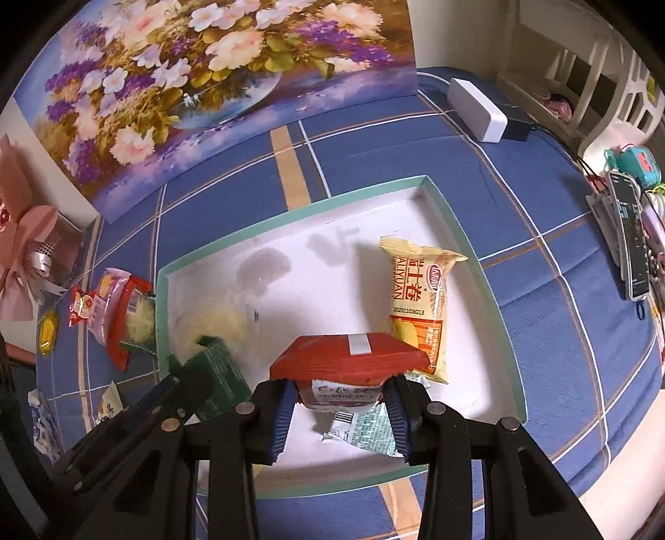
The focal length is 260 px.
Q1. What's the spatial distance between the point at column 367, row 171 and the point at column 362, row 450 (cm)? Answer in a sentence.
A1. A straight line from the point at column 367, row 171 to the point at column 362, row 450 would be 27.1 cm long.

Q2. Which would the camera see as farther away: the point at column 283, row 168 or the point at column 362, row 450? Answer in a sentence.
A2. As for the point at column 283, row 168 and the point at column 362, row 450, the farther away is the point at column 283, row 168.

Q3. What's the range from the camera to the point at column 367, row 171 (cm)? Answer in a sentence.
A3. The depth of the point at column 367, row 171 is 25.6 cm.

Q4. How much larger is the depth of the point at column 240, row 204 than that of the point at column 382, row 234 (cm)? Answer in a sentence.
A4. The range offset of the point at column 240, row 204 beyond the point at column 382, row 234 is 4.3 cm.

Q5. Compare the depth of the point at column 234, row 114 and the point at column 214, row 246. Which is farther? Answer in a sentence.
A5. Of the point at column 234, row 114 and the point at column 214, row 246, the one with the larger depth is the point at column 234, row 114.

